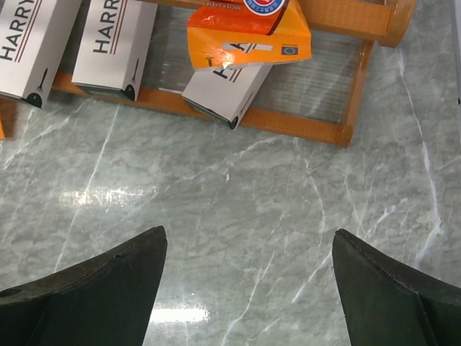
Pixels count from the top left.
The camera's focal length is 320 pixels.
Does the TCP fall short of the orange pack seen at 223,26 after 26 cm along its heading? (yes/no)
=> No.
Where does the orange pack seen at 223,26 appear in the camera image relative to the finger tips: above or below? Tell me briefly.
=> The orange pack seen at 223,26 appears above the finger tips in the camera image.
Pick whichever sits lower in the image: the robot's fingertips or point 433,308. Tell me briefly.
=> In the image, point 433,308 appears lower than the robot's fingertips.
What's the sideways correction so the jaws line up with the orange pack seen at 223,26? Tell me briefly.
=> My estimate is 1.6 cm left.
